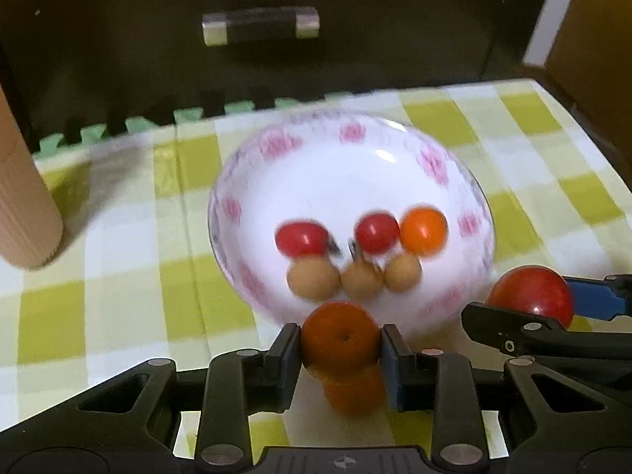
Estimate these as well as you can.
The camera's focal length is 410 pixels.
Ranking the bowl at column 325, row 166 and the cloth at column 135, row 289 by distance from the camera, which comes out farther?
bowl
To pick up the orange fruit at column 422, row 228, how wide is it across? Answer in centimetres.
3.0
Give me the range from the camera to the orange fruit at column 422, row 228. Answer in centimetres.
24.6
